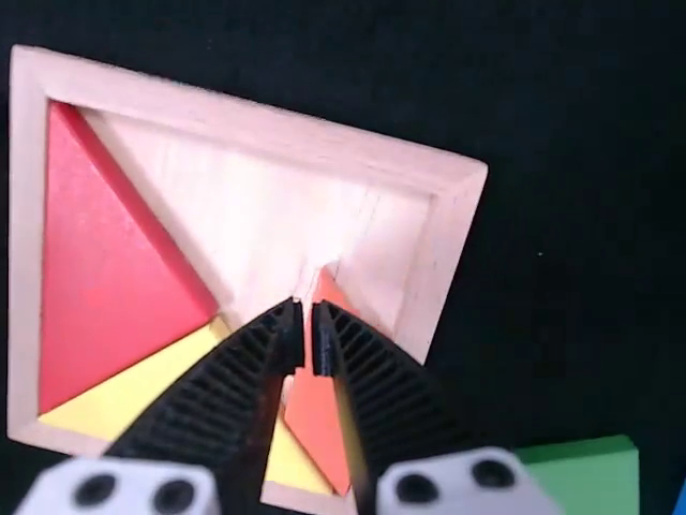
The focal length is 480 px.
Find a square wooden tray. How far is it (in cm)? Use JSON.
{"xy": [258, 119], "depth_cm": 12.7}
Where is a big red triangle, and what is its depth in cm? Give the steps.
Location: (102, 259)
Opposite edges: (43, 257), (186, 261)
Size in pixels = √((186 - 43)² + (261 - 257)²) = 143 px
Actual size ≈ 3.9 cm
Distance from the camera = focal length × actual size / size in pixels = 480 × 3.9 / 143 = 13.1 cm
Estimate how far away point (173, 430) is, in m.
0.086
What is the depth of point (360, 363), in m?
0.108
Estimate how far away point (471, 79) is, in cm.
12.4
